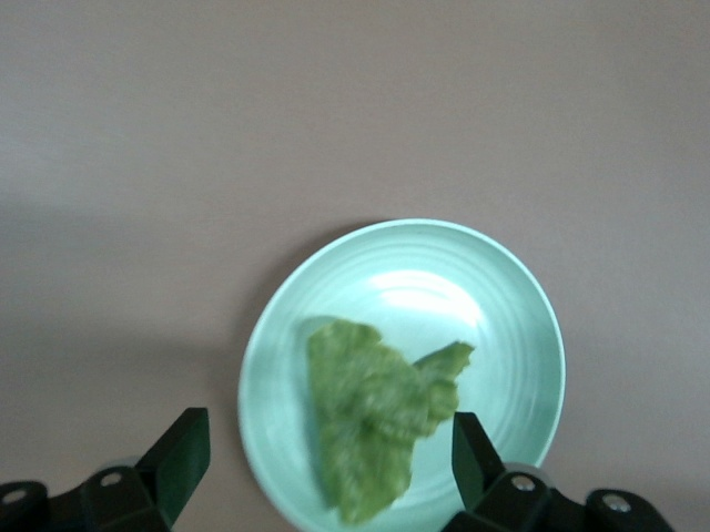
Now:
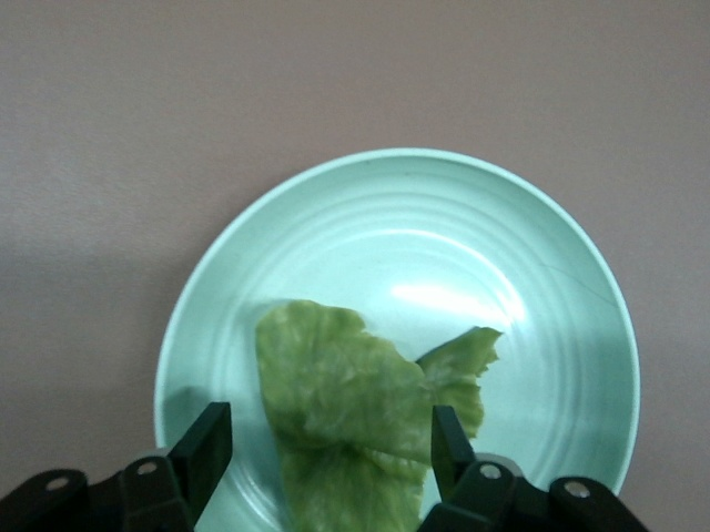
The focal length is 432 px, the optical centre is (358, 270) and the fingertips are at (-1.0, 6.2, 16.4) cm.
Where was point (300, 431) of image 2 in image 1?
[334, 409]
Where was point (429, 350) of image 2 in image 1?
[424, 356]
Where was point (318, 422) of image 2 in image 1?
[347, 403]
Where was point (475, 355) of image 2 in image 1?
[455, 361]
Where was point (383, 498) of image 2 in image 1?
[388, 456]
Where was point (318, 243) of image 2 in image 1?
[352, 277]
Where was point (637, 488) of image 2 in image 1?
[565, 434]
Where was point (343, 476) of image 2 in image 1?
[361, 440]
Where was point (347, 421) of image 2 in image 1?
[366, 403]
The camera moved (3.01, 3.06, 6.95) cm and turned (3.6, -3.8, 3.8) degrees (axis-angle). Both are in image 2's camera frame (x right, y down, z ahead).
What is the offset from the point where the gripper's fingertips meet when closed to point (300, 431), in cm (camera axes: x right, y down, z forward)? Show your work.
In image 1: (334, 409)
Lens distortion: small
Without the rotation = (334, 409) rotated by (-3.6, 3.8, -3.8) degrees = (373, 440)
Parallax in x = 373 − 300 = 73 px
Pixels from centre = 373 − 358 = 15 px
Depth = (focal length × move right − pixels from centre × move ahead) ÷ parallax = (432 × 3.01 − 15 × 6.95) ÷ 73 = (1300.32 − 104.25) ÷ 73 = 1196.07 ÷ 73 = 16.4 cm
Right of the camera = (x − centre x) × depth ÷ focal length = (300 − 358) × 16.4 ÷ 432 = -2.2 cm
Down from the camera = (y − centre y) × depth ÷ focal length = (431 − 270) × 16.4 ÷ 432 = 6.1 cm
Offset = (right, down, depth) − fingertips = (-2.2, 6.1, 16.4) − (-1.0, 6.2, 16.4) = (-1.2, -0.1, 0.0) cm
Between the fingers? yes
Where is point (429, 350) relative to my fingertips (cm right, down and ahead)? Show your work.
In image 1: (424, 356)
Lens distortion: small
Without the rotation = (424, 356) rotated by (-3.6, 3.8, -3.8) degrees = (461, 380)
Parallax in x = 461 − 429 = 32 px
Pixels from centre = 461 − 358 = 103 px
Depth = (focal length × move right − pixels from centre × move ahead) ÷ parallax = (432 × 3.01 − 103 × 6.95) ÷ 32 = (1300.32 − 715.85) ÷ 32 = 584.47 ÷ 32 = 18.3 cm
Right of the camera = (x − centre x) × depth ÷ focal length = (429 − 358) × 18.3 ÷ 432 = 3.0 cm
Down from the camera = (y − centre y) × depth ÷ focal length = (350 − 270) × 18.3 ÷ 432 = 3.4 cm
Offset = (right, down, depth) − fingertips = (3.0, 3.4, 18.3) − (-1.0, 6.2, 16.4) = (4.0, -2.8, 1.9) cm
Between the fingers? no
